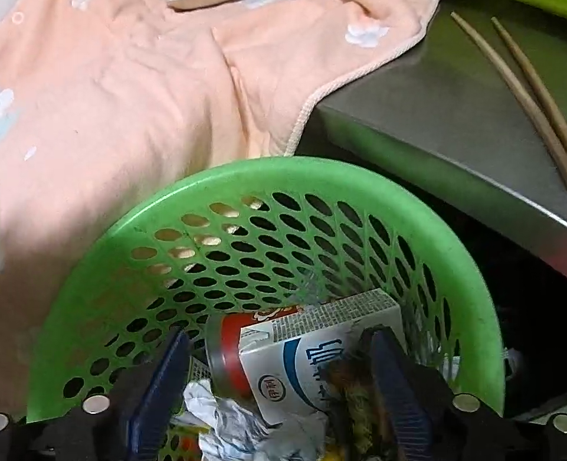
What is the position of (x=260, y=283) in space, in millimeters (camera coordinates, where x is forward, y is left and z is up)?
(315, 20, -46)

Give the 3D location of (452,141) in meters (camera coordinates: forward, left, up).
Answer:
(0.173, -0.089, 0.047)

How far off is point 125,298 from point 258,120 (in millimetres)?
165

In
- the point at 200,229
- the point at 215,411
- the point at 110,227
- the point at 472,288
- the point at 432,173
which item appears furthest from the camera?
the point at 200,229

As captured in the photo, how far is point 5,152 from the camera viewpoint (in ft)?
1.092

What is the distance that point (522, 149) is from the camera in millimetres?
158

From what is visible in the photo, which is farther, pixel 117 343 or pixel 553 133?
pixel 117 343

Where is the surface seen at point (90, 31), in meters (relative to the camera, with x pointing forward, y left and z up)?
(0.451, 0.302, 0.317)

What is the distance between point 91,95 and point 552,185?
40.2cm

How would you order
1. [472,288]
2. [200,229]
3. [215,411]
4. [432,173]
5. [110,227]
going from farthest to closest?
[200,229], [110,227], [215,411], [432,173], [472,288]

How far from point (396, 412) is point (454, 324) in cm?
9.2

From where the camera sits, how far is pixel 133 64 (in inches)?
13.20

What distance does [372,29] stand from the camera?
25.6 centimetres

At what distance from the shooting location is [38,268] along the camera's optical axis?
209 millimetres

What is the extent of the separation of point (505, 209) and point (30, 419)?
0.954 ft

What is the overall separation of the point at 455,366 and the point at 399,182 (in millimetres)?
114

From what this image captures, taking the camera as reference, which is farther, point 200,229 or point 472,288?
point 200,229

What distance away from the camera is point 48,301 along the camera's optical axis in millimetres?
219

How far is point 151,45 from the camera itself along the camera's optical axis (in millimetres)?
357

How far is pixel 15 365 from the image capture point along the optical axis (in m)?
0.218

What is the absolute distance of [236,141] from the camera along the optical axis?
0.259 m

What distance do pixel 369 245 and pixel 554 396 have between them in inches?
8.90

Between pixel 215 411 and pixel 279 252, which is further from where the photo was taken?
pixel 279 252
